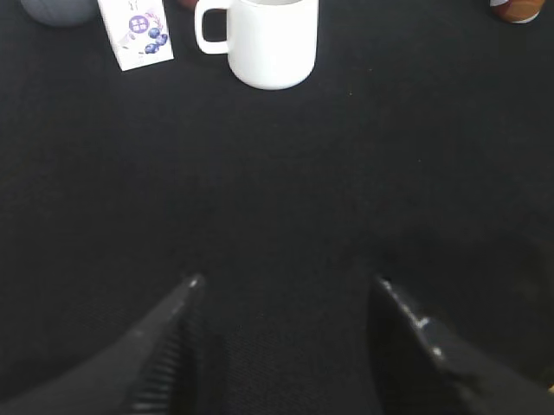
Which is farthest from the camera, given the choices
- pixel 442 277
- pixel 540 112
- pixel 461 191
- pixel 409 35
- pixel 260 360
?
pixel 409 35

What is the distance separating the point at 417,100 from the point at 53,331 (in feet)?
1.17

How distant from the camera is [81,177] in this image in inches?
13.61

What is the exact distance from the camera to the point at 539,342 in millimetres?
276

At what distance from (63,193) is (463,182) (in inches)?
12.65

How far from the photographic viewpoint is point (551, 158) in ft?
1.22

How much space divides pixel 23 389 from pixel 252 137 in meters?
0.24

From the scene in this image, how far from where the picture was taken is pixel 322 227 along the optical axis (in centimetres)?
32.2

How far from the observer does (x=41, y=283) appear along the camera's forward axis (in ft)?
0.95

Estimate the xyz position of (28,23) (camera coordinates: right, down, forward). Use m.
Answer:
(-0.276, -0.189, 0.478)

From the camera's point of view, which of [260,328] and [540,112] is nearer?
[260,328]

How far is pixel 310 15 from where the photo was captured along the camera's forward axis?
38.2 cm

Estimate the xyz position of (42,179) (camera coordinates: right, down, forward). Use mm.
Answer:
(-188, -11, 344)

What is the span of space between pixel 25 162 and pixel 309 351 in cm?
27.4

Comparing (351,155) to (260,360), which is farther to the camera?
(351,155)

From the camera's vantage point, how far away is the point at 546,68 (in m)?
0.45

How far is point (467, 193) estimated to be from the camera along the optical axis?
347mm

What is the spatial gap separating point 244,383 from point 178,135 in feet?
0.71

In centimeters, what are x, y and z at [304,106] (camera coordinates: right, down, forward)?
(2.6, -8.2, 40.4)

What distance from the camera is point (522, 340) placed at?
277mm

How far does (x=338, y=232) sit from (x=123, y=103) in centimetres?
23.6

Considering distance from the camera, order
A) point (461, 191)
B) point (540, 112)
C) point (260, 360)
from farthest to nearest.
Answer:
point (540, 112)
point (461, 191)
point (260, 360)

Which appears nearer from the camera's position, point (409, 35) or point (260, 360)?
point (260, 360)
